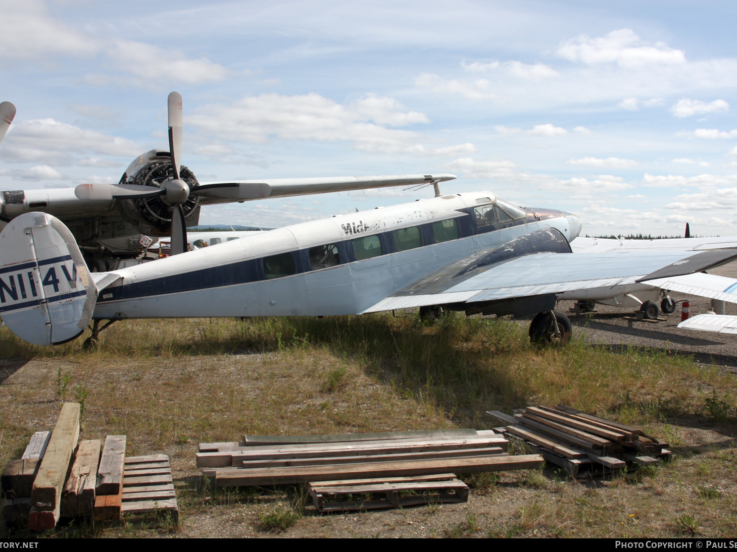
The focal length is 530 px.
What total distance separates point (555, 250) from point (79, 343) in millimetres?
10812

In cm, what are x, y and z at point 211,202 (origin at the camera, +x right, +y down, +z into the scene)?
(-498, -235, 1691)

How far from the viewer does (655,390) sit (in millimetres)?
8547

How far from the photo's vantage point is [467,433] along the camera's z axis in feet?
20.6

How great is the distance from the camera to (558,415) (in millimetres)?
6715

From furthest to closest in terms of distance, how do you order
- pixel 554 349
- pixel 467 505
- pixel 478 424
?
pixel 554 349 > pixel 478 424 > pixel 467 505

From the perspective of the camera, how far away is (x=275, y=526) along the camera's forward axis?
4443 mm

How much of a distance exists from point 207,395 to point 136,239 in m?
13.7

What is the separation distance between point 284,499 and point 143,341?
7.26 m

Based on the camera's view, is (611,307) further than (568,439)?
Yes

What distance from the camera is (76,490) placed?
4.25 metres

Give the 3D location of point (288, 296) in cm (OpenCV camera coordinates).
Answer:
(-162, 42, 1075)

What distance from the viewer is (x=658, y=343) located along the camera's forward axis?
43.8 feet

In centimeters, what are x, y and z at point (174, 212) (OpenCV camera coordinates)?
(-543, -177, 1489)

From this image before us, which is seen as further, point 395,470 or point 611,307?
point 611,307

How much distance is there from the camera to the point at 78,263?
884 cm

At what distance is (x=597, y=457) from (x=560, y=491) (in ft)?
2.21

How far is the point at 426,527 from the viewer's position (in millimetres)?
4476

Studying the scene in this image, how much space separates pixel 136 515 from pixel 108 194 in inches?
411

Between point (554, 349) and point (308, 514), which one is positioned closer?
point (308, 514)

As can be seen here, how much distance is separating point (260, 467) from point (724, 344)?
12.8 m

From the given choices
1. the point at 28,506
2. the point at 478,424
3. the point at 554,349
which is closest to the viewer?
the point at 28,506

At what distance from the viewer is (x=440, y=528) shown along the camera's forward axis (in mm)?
4460
